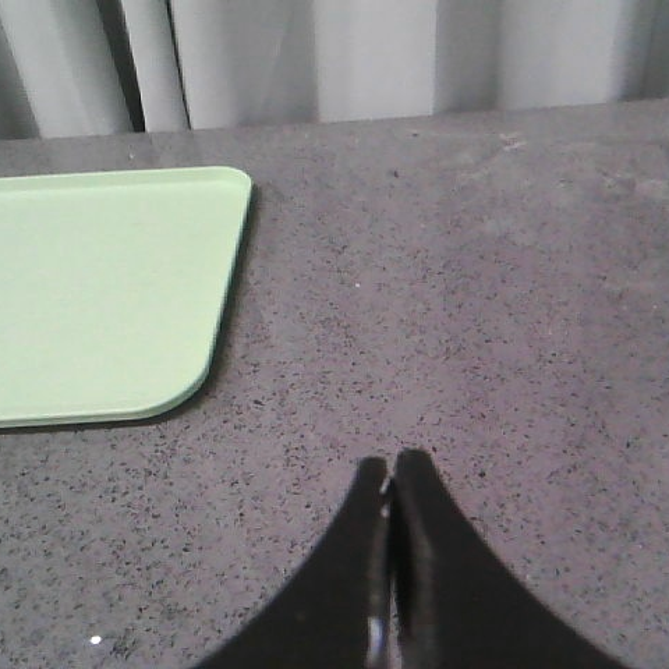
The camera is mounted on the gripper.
The distance from the fingertips to the light-green tray located at (81,293) is 38.9 cm.
